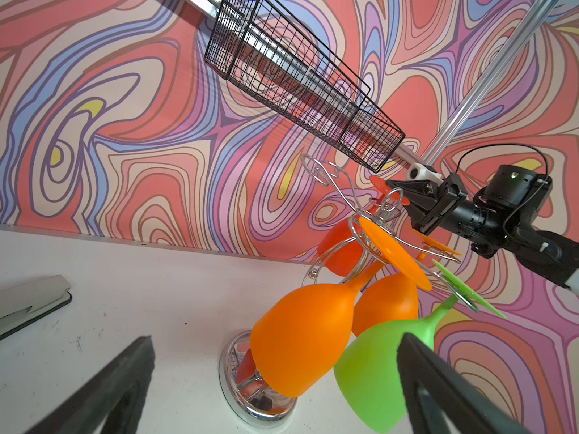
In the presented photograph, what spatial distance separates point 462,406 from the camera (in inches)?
2.73

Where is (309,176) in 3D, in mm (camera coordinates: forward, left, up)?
(705, -56, 110)

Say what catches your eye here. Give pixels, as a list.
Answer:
- wine glass rack (236, 367)

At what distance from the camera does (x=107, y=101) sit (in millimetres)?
388

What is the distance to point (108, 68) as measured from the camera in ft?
1.207

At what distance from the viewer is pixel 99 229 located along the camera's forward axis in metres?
0.485

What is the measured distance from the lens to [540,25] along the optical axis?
0.729 m

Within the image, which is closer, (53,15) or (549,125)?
(53,15)

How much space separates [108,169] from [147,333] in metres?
0.296

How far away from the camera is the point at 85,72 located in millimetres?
357

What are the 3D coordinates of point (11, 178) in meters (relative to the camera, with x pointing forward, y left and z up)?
(0.373, 0.473, 0.061)

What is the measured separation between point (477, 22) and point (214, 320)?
96.0cm

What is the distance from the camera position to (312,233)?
84.0 centimetres

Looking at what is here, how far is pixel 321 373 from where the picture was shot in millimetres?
239

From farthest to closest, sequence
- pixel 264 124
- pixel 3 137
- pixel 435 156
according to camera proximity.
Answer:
1. pixel 435 156
2. pixel 264 124
3. pixel 3 137

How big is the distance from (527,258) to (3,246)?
0.806 m

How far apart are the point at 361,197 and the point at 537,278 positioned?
46.3cm

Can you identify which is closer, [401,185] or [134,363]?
[134,363]
